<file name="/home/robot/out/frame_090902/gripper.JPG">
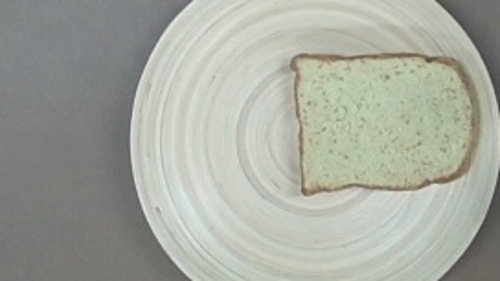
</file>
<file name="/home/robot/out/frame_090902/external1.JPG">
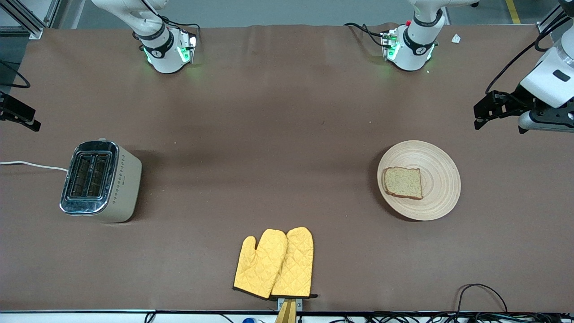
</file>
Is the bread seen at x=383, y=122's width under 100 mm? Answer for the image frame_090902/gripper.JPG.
nope

